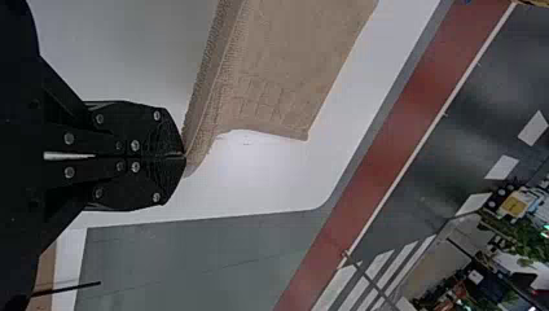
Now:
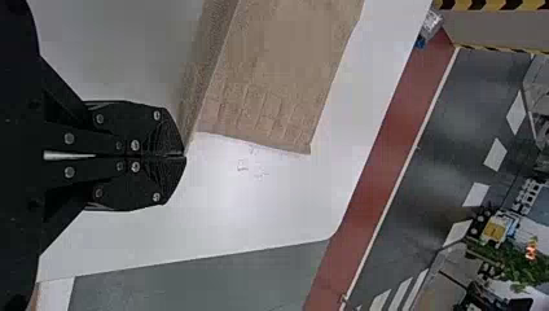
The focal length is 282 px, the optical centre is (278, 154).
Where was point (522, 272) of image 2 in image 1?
[533, 249]
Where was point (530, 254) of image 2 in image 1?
[546, 232]
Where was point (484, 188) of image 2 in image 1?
[513, 162]
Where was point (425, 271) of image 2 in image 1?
[432, 236]
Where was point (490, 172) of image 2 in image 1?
[522, 146]
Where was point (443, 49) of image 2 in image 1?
[496, 3]
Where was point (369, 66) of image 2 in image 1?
[374, 29]
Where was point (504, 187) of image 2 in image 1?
[535, 162]
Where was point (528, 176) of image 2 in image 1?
out of view
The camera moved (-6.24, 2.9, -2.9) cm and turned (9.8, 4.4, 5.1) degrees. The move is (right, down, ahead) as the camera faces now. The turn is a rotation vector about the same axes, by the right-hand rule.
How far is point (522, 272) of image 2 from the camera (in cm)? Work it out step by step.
In image 1: (533, 249)
Lens distortion: small
With the camera's turn undone = (533, 249) rotated by (-9.8, -4.4, -5.1) degrees = (520, 275)
Parallax in y = 275 - 272 = 3 px, too small to triangulate
Estimated depth ~ 702.3 cm
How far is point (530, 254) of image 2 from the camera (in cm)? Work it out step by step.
In image 1: (546, 232)
Lens distortion: small
With the camera's turn undone = (546, 232) rotated by (-9.8, -4.4, -5.1) degrees = (528, 256)
Parallax in x = 528 - 530 = -2 px, too small to triangulate
Estimated depth ~ 741.0 cm
